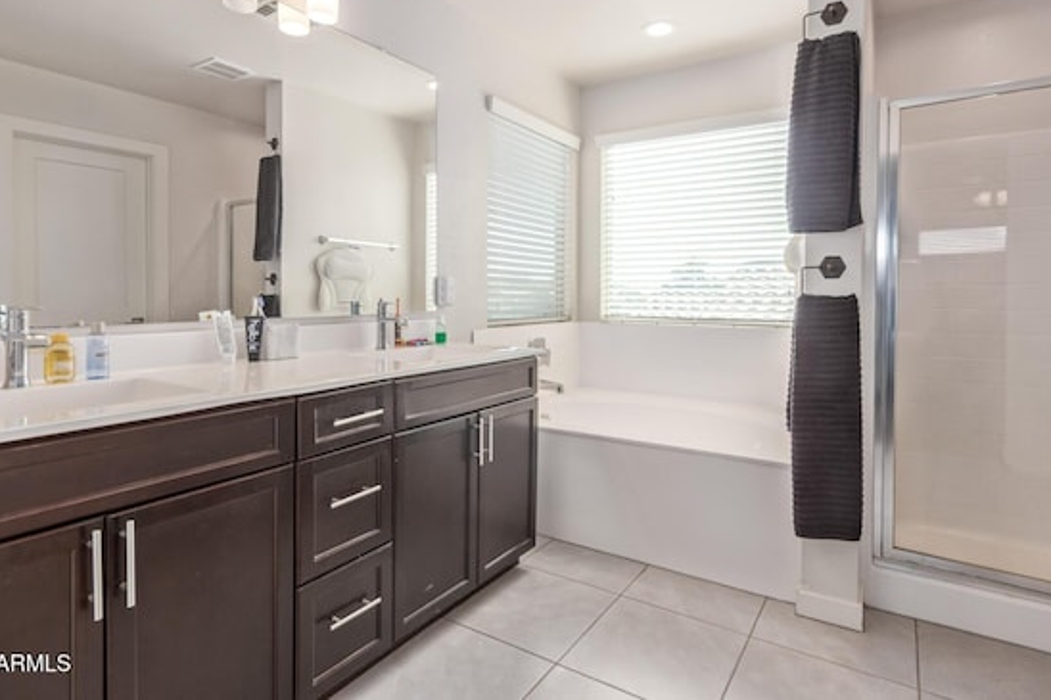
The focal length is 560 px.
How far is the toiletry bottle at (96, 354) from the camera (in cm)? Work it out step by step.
Edges: (97, 322), (97, 380)
Physical size ≈ 14.3 cm
Size in pixels = 380 - 322 = 58 px
Depth = focal length × physical size / size in pixels = 560 × 14.3 / 58 = 138.1 cm
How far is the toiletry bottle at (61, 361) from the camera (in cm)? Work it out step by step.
Edges: (58, 332), (58, 383)
Physical size ≈ 12.3 cm
Size in pixels = 383 - 332 = 51 px
Depth = focal length × physical size / size in pixels = 560 × 12.3 / 51 = 135.1 cm
